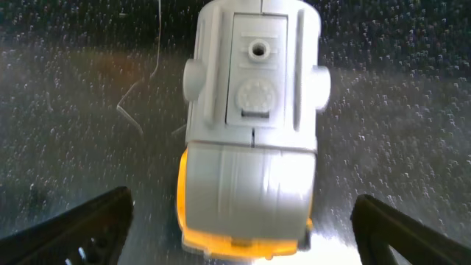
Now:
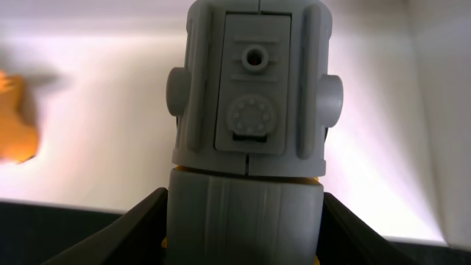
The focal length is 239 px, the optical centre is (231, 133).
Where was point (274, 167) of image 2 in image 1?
moved
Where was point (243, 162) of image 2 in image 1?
moved
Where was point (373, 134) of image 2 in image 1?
out of view
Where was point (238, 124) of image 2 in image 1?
moved
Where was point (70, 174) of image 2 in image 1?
out of view
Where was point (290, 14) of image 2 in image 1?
moved
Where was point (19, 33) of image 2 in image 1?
out of view
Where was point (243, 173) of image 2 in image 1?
moved
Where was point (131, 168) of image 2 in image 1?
out of view
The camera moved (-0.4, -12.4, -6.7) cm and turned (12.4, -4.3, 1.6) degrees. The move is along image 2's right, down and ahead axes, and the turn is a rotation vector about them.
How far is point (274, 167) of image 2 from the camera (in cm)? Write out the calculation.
In image 1: it moved, so can't triangulate
Estimated depth ≈ 6.6 cm
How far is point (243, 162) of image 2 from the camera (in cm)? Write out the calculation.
In image 1: it moved, so can't triangulate
Estimated depth ≈ 6.7 cm
